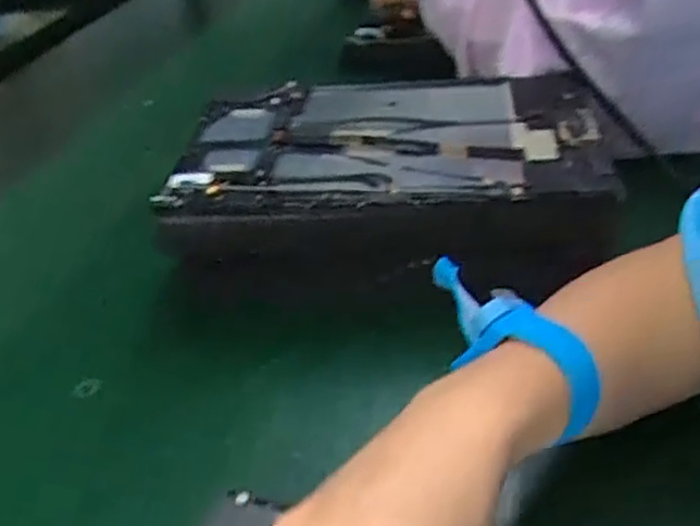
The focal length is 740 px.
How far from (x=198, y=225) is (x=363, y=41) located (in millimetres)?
346

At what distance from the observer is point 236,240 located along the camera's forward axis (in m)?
0.398

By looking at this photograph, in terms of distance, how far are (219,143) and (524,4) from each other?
21.9cm

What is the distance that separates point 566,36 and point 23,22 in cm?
96.3

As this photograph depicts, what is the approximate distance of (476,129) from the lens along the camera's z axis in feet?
1.425

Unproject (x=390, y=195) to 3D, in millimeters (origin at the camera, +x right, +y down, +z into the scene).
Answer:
(21, -35, 378)

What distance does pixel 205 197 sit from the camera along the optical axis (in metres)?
0.398

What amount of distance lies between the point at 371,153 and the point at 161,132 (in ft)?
2.464

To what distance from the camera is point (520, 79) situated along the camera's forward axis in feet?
1.563

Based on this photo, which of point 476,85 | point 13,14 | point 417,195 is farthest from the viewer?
point 13,14

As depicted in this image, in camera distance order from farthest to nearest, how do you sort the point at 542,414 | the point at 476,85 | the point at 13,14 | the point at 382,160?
the point at 13,14, the point at 476,85, the point at 382,160, the point at 542,414

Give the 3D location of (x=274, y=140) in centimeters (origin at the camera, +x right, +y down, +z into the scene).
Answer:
(-4.4, -7.2, 43.6)

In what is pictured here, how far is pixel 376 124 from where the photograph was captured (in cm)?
44.6

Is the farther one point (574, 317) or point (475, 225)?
point (475, 225)

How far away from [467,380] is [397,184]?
162mm

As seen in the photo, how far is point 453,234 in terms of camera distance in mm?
387

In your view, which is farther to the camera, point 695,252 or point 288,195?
point 288,195

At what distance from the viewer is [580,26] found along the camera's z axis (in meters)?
0.448

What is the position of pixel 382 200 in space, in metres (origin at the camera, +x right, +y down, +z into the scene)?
(0.016, -0.032, 0.378)

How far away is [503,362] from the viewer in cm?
25.4

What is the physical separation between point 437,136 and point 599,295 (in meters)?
0.169

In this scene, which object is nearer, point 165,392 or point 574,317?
point 574,317

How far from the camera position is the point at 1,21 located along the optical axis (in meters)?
1.126
